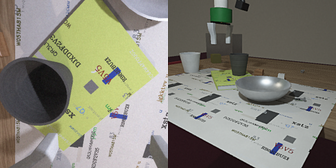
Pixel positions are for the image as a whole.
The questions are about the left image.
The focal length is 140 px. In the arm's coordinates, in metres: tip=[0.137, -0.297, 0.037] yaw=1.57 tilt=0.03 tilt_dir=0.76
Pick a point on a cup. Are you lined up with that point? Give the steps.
Cup: at (35, 90)
Where the gripper would land: (102, 96)
Gap right in the picture ≈ -0.098 m
Gap up in the picture ≈ 0.017 m
Picture right, in the arm's axes = (cos(yaw), sin(yaw)) = (cos(1.57), sin(1.57)) = (0.001, 1.000)
Picture up, in the arm's axes = (-sin(yaw), cos(yaw)) = (-1.000, 0.001)
Move = gap right · picture right + gap up · picture up = -0.098 · (0.001, 1.000) + 0.017 · (-1.000, 0.001) = (-0.017, -0.098) m
Goal = tip + move = (0.137, -0.297) + (-0.017, -0.098) = (0.120, -0.395) m
Length of the move = √((-0.017)² + (-0.098)²) = 0.099 m
Lined up (within 0.02 m)? 0.099 ≥ 0.02, so no
